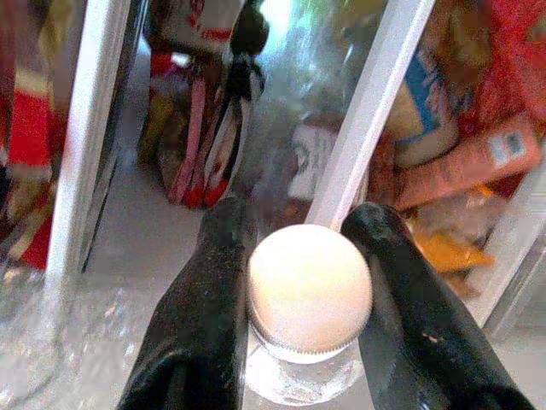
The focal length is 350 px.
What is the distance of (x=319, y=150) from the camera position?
32.9 centimetres

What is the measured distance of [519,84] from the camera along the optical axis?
29.0 cm

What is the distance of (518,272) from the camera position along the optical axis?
31.8cm

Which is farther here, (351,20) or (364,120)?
(351,20)

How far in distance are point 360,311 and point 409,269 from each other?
0.01 m

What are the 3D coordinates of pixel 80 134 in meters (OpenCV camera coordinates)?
(-0.096, -0.033, 0.167)

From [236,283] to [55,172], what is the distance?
0.15 m

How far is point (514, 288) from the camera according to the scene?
325 mm

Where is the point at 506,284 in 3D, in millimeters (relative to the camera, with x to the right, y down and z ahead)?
(214, 77, 322)

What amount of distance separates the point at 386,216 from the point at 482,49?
289 millimetres

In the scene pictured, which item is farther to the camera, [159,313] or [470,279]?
[470,279]

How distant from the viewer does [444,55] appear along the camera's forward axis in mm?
313

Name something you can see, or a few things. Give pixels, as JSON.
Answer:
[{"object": "small clear glass jar", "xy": [304, 367]}]

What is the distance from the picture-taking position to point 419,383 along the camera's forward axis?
0.190 feet

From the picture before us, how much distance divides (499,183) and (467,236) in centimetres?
5.6

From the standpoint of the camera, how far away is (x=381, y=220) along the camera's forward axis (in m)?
0.08

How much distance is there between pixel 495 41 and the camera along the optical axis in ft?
0.93

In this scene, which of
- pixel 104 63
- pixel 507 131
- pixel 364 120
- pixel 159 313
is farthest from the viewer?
pixel 507 131
